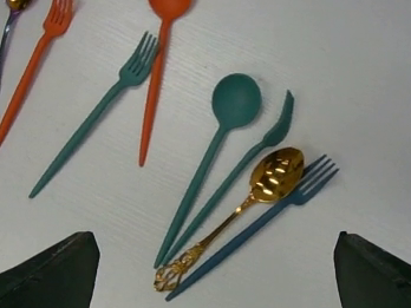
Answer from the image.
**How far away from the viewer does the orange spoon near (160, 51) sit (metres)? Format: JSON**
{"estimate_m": 0.409}

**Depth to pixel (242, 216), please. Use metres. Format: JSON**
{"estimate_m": 0.383}

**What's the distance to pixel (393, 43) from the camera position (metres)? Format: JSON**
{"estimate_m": 0.389}

